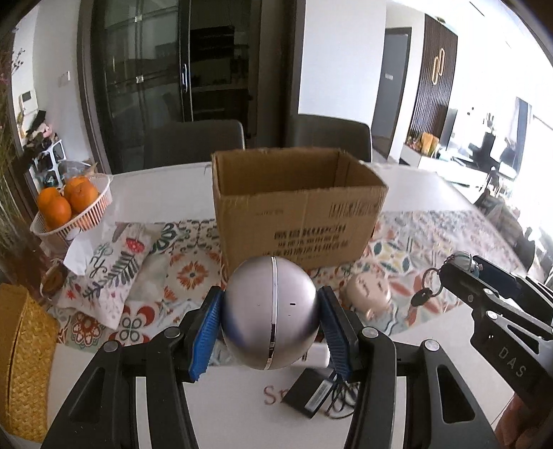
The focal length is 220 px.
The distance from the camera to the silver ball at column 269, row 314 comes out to 93 mm.
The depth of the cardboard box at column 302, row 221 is 270 mm.
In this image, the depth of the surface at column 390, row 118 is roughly 3004 mm.
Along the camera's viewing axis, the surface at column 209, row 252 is 369 mm out.
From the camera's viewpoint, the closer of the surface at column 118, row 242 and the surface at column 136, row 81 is the surface at column 118, row 242.
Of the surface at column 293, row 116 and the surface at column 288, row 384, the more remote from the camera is the surface at column 293, row 116.
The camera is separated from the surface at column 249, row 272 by 108 mm.
